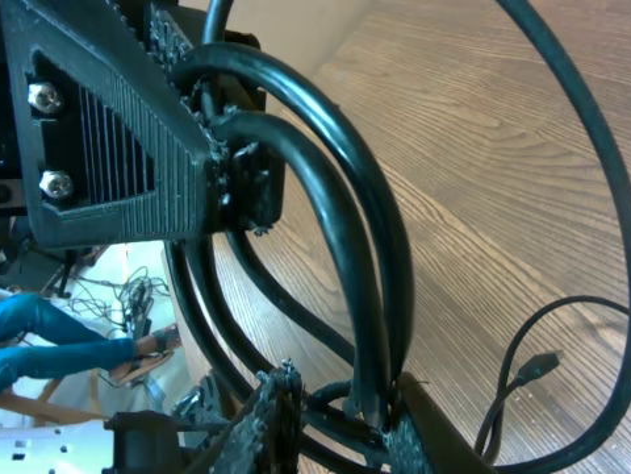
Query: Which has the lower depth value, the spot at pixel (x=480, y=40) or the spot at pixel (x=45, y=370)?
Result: I'd say the spot at pixel (x=480, y=40).
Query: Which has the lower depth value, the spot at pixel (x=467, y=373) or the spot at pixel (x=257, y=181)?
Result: I'd say the spot at pixel (x=257, y=181).
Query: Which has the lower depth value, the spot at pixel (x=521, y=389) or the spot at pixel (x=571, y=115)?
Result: I'd say the spot at pixel (x=521, y=389).
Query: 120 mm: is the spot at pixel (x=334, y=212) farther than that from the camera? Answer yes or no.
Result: no
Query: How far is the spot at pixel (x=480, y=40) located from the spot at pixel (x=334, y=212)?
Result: ~628 mm
